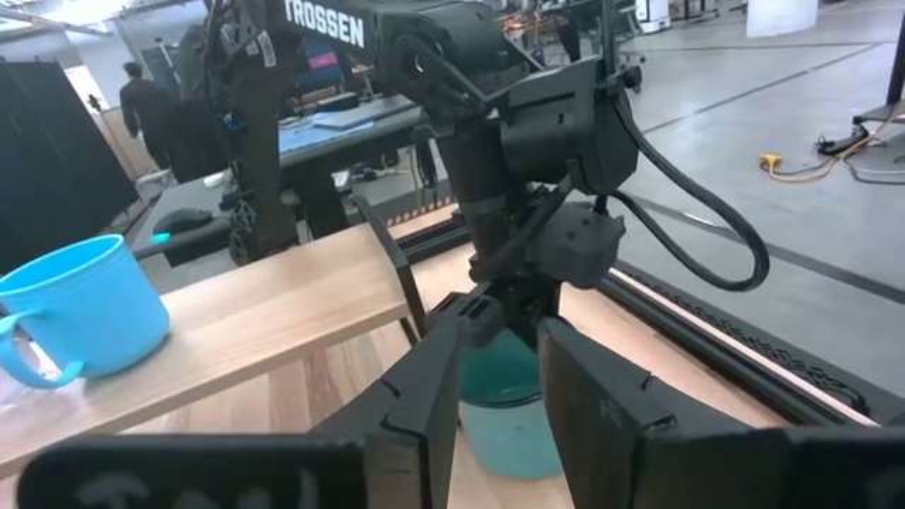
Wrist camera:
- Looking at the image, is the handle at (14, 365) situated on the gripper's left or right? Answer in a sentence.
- Relative to the gripper, the handle at (14, 365) is on the left.
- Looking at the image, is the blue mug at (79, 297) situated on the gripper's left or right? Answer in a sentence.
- Relative to the gripper, the blue mug at (79, 297) is on the left.
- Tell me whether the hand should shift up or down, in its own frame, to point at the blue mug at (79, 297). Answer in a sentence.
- In the gripper's frame, the vertical direction toward the blue mug at (79, 297) is down.
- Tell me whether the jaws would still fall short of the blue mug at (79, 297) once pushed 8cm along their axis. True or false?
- true
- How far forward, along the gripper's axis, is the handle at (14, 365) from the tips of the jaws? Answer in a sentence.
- The forward offset of the handle at (14, 365) from the gripper's fingertips along the gripper's pointing direction is 15.1cm.
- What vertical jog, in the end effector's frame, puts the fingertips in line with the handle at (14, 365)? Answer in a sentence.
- The gripper's vertical error to the handle at (14, 365), expressed in its own frame, is 11.2cm down.
